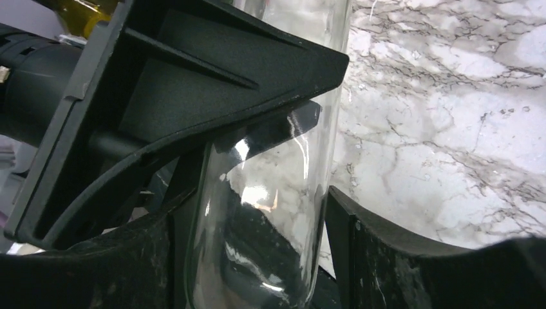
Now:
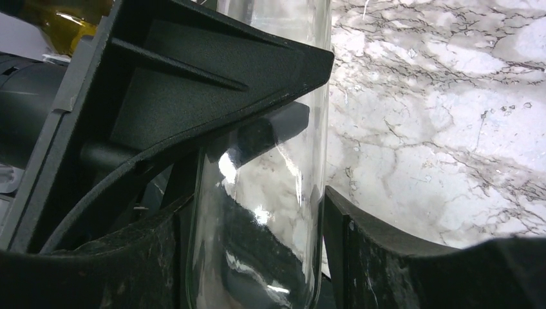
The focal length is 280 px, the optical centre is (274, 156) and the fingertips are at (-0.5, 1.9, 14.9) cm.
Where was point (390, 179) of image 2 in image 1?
[390, 176]
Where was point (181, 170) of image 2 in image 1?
[186, 165]
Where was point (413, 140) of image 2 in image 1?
[413, 139]
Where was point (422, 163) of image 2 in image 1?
[422, 162]
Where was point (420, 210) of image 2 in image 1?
[418, 207]
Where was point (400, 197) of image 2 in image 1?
[399, 194]
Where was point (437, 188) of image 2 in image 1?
[435, 187]
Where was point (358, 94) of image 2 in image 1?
[362, 93]
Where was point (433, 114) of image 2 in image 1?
[434, 115]
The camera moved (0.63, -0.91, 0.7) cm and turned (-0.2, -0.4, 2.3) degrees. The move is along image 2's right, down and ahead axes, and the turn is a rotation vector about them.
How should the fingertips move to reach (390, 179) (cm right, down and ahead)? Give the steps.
Match in image 1: (390, 176)
Lens distortion: small
Corrected for the turn = (390, 176) rotated by (0.2, 0.4, -2.3) degrees = (393, 170)
Parallax in y = 170 - 179 = -9 px, too small to triangulate
Estimated depth ≈ 31.8 cm
Right of the camera = (x - centre x) · depth / focal length = (390 - 274) · 31.8 / 280 = 13.2 cm
Down from the camera = (y - centre y) · depth / focal length = (179 - 156) · 31.8 / 280 = 2.6 cm
From the fingertips = (right, down, depth) - fingertips = (13.2, 2.6, 31.8) - (-0.5, 1.9, 14.9) = (13.7, 0.7, 16.9) cm
If I closed now, would that point be between the fingertips? no
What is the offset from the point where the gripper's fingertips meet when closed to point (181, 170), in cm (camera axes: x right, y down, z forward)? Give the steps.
Match in image 1: (186, 165)
Lens distortion: small
Corrected for the turn = (186, 165) rotated by (0.2, 0.4, -2.3) degrees = (189, 167)
Parallax in x = 189 - 181 = 8 px, too small to triangulate
Estimated depth ≈ 16.6 cm
Right of the camera = (x - centre x) · depth / focal length = (181 - 274) · 16.6 / 280 = -5.5 cm
Down from the camera = (y - centre y) · depth / focal length = (170 - 156) · 16.6 / 280 = 0.8 cm
From the fingertips = (right, down, depth) - fingertips = (-5.5, 0.8, 16.6) - (-0.5, 1.9, 14.9) = (-5.0, -1.1, 1.7) cm
If I closed now, would that point be between the fingertips? no
